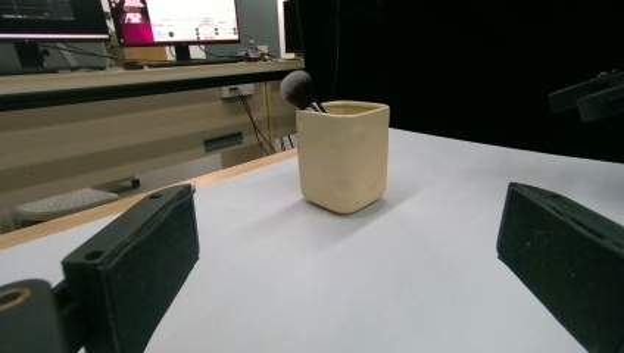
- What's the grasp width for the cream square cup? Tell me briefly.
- 9.7 cm wide.
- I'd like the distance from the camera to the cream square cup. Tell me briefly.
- I'd say 30.8 cm.
